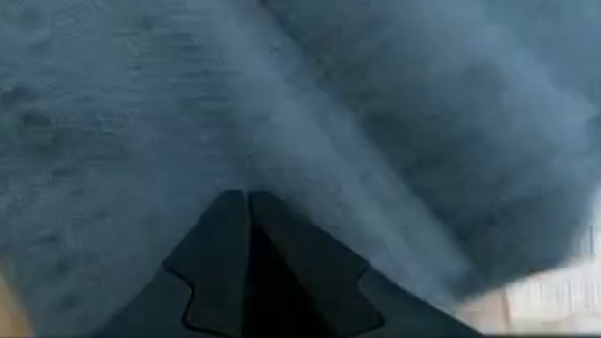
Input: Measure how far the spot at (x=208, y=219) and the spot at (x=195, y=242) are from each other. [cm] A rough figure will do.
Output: roughly 1 cm
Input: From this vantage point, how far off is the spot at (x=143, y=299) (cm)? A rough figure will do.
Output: roughly 6 cm
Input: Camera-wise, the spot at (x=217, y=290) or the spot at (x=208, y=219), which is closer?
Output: the spot at (x=217, y=290)
